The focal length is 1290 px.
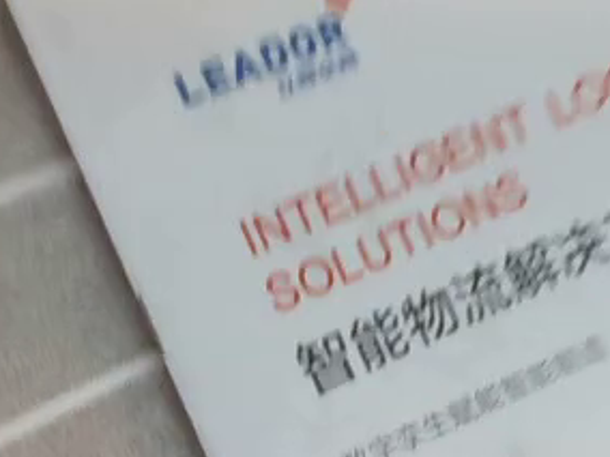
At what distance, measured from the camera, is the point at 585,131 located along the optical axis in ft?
1.108

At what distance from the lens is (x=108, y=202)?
0.913ft

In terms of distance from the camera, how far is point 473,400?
29.7 centimetres

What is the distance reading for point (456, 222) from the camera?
1.025 feet

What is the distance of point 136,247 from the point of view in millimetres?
277

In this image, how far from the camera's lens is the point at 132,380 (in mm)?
273

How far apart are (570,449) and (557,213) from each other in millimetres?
61

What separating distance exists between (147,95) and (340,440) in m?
0.087

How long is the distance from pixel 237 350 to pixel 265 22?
82 millimetres

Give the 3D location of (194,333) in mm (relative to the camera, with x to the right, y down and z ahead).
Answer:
(-23, 22, 276)

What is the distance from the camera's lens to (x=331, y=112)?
0.309 metres

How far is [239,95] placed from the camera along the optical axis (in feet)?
0.985

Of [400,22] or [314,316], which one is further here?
[400,22]

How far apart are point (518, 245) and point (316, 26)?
7.3cm

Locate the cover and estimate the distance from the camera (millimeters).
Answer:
(550, 183), 328 millimeters

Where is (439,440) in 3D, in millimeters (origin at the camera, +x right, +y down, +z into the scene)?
(30, 48, 290)

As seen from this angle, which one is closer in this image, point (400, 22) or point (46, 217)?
point (46, 217)
